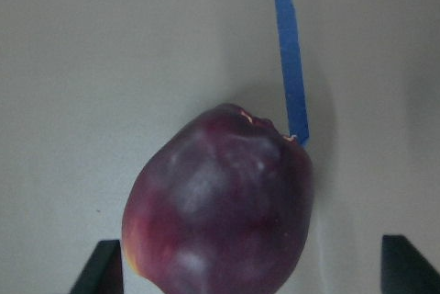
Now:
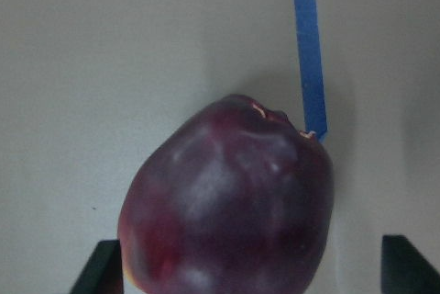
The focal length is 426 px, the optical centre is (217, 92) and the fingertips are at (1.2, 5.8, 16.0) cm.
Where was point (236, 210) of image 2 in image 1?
[226, 203]
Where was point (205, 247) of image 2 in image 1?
[201, 234]
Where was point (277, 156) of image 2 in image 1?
[263, 156]
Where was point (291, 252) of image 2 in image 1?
[276, 239]
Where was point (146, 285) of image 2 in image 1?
[147, 271]
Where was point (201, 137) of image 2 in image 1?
[196, 140]
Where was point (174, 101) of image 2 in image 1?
[170, 111]
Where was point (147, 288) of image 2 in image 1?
[148, 274]
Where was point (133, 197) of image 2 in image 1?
[135, 195]
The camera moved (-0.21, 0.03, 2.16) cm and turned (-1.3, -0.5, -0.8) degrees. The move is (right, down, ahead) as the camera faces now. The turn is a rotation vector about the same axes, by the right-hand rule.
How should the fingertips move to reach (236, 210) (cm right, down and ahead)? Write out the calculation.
Match in image 1: (226, 203)
Lens distortion: small, but there's too little parallax to triangulate reliably
Estimated depth ~ 15.0 cm
Right of the camera = (x - centre x) * depth / focal length = (236 - 217) * 15.0 / 426 = 0.7 cm
Down from the camera = (y - centre y) * depth / focal length = (210 - 92) * 15.0 / 426 = 4.2 cm
Offset = (right, down, depth) - fingertips = (0.7, 4.2, 15.0) - (1.2, 5.8, 16.0) = (-0.5, -1.6, -1.0) cm
Between the fingers? maybe
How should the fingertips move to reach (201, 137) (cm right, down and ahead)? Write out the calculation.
Match in image 1: (196, 140)
Lens distortion: small
Without the rotation = (196, 140) rotated by (1.3, 0.5, 0.8) degrees = (199, 130)
Shift in y = 130 - 137 = -7 px, too small to triangulate
Estimated depth ~ 16.1 cm
Right of the camera = (x - centre x) * depth / focal length = (201 - 217) * 16.1 / 426 = -0.6 cm
Down from the camera = (y - centre y) * depth / focal length = (137 - 92) * 16.1 / 426 = 1.7 cm
Offset = (right, down, depth) - fingertips = (-0.6, 1.7, 16.1) - (1.2, 5.8, 16.0) = (-1.8, -4.1, 0.1) cm
Between the fingers? no
